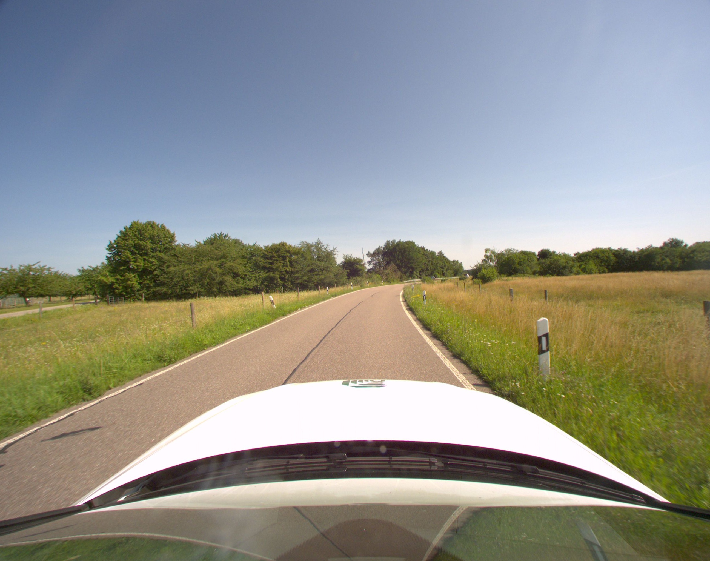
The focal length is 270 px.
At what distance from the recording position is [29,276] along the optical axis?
35385mm

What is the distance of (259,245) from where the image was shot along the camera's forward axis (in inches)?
2082

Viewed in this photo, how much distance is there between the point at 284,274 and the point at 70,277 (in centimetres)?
5007

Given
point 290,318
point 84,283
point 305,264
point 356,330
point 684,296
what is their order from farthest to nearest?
1. point 84,283
2. point 305,264
3. point 684,296
4. point 290,318
5. point 356,330

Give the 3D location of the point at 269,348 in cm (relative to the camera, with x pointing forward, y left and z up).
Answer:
(621, 212, -161)

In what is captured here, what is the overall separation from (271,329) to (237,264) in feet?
129

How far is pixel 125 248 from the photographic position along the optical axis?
37.6 meters

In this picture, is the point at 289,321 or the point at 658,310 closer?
the point at 289,321

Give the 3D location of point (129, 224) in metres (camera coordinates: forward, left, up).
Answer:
(40.04, 34.65, 8.10)

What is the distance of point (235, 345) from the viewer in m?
6.97

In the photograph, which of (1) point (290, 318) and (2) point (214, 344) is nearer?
(2) point (214, 344)

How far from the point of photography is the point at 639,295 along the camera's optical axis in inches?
686

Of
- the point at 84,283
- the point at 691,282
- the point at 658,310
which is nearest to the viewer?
the point at 658,310

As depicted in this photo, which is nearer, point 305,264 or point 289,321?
point 289,321

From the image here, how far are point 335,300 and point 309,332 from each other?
12.0 metres

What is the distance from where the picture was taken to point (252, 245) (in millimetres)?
50951

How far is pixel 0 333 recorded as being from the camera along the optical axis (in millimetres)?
14834

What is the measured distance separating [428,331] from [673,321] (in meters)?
5.74

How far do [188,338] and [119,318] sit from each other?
19.1 meters

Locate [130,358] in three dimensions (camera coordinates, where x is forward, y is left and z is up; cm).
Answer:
(527, 454, -156)

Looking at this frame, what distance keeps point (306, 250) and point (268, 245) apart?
26.4 feet

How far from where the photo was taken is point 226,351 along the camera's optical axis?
6.24 metres

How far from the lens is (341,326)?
894 cm
